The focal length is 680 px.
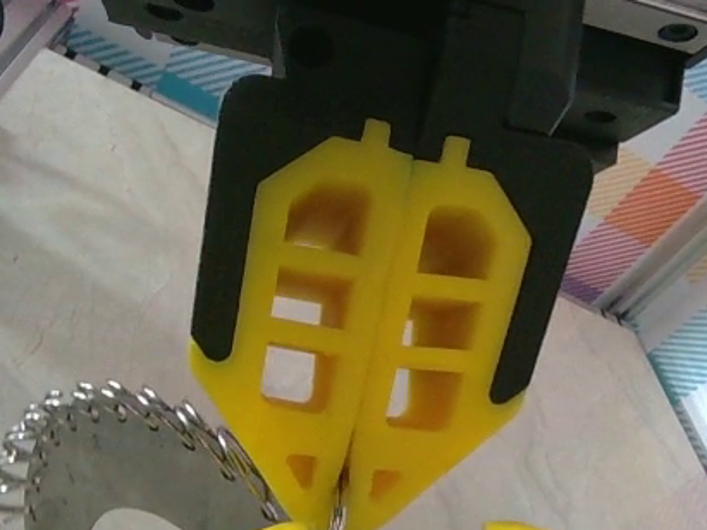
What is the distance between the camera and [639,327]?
86.9cm

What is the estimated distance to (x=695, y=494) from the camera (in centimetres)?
61.6

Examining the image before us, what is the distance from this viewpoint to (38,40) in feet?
1.91

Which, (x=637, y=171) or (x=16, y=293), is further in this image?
(x=637, y=171)

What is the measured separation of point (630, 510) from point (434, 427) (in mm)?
521

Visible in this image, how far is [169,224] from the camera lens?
0.49 meters

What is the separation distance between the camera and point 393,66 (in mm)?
92

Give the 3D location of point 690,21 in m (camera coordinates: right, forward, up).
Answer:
(0.052, 0.102, 0.037)

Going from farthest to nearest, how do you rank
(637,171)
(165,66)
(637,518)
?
(637,171) → (165,66) → (637,518)

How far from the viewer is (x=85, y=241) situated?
43.7cm

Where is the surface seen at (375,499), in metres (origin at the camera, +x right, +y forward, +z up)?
(0.004, 0.103, -0.037)

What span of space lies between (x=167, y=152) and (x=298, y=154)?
49.7 cm

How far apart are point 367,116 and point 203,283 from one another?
3.1cm

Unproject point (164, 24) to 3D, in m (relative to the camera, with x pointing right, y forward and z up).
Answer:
(-0.030, 0.111, 0.038)

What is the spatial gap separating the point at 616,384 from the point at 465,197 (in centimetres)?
66.7

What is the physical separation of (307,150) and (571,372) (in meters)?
0.62

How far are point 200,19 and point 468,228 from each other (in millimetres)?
53

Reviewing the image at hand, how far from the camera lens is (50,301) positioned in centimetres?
38.8

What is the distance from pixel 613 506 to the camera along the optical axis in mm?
529

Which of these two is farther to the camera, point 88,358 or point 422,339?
point 88,358

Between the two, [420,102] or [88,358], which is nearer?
[420,102]

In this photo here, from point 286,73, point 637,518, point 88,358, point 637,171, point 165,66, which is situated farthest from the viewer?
point 637,171

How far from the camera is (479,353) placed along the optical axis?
0.10m
